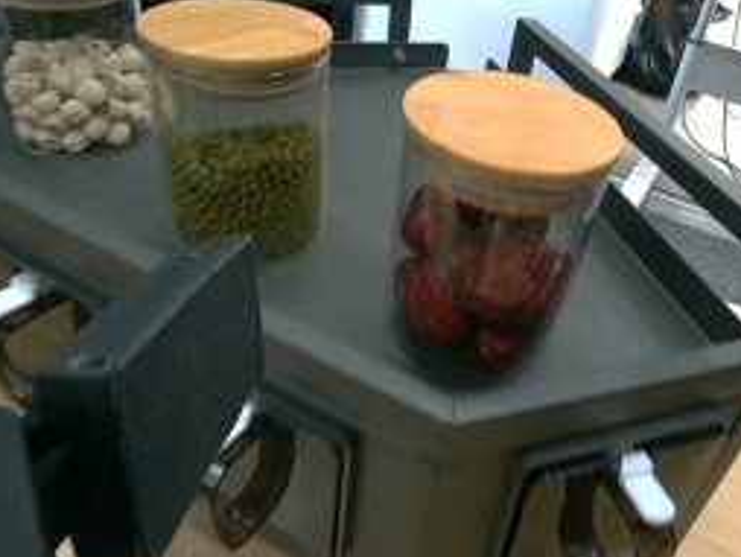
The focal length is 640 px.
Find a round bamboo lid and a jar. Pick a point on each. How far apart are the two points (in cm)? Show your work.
Round bamboo lid: pixel (509, 129), depth ≈ 18.2 cm
Jar: pixel (237, 51), depth ≈ 20.9 cm
Offset in the image plane ≈ 9.3 cm
Depth offset = 20.9 − 18.2 = 2.7 cm
Total distance = √(offset in the image plane² + depth offset²) = √(9.3² + 2.7²) = 9.7 cm
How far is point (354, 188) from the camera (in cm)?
31.0
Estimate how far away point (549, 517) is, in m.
0.221
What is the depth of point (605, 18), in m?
1.831
